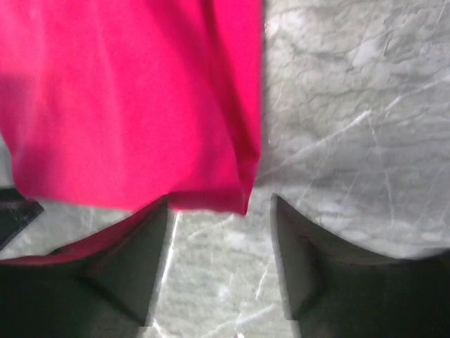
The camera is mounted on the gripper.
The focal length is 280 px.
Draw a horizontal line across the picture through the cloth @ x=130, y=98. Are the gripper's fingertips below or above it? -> Below
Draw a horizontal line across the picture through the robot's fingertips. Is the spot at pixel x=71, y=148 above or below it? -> Above
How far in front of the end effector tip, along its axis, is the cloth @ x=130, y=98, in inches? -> About 2.0 in
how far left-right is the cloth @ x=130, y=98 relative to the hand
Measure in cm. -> Left 5.3 cm
